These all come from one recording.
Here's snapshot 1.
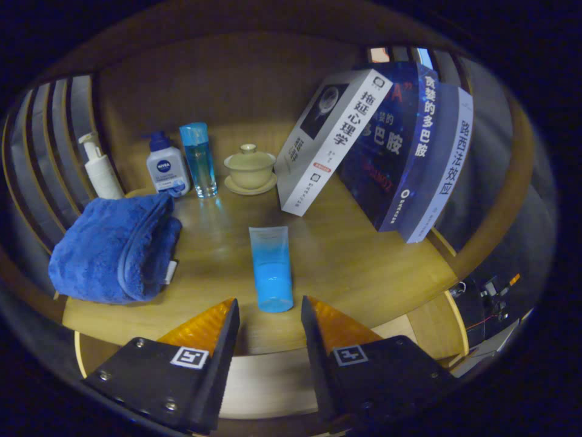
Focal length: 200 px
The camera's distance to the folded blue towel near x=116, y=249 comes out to 0.134 metres.
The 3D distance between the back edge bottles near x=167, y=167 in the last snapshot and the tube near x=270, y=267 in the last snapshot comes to 0.254 metres.
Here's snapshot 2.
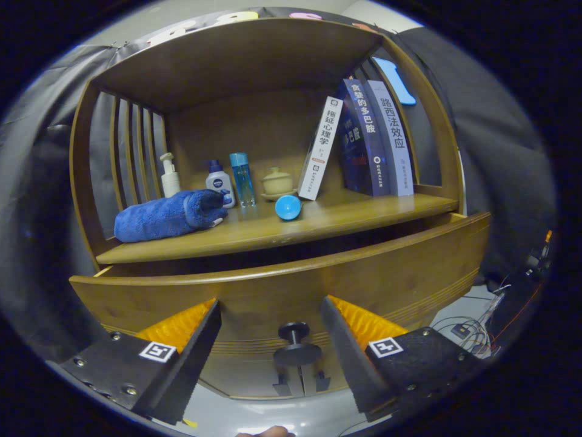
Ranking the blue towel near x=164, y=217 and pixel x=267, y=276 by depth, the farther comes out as the blue towel near x=164, y=217.
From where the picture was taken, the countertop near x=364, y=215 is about 0.219 metres away.
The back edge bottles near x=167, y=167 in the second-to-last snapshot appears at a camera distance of 0.268 metres.
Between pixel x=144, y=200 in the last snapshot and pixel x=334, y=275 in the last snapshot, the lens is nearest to pixel x=334, y=275 in the last snapshot.
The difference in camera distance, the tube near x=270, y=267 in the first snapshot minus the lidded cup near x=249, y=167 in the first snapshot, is -0.114 metres.
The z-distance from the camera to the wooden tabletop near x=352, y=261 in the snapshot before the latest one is 0.221 metres.
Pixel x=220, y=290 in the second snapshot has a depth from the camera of 0.138 metres.
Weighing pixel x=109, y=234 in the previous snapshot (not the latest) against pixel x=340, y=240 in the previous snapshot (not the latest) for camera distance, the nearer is pixel x=109, y=234 in the previous snapshot (not the latest).
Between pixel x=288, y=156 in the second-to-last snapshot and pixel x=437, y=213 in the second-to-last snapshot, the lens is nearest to pixel x=437, y=213 in the second-to-last snapshot.
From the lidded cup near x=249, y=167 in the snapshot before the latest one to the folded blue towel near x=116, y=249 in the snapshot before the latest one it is 0.216 metres.
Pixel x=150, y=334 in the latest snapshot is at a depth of 0.069 metres.
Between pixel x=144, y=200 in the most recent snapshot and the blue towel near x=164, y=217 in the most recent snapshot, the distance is 0.177 metres.
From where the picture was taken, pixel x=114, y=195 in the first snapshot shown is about 0.233 metres away.
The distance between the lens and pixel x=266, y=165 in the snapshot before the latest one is 0.289 metres.
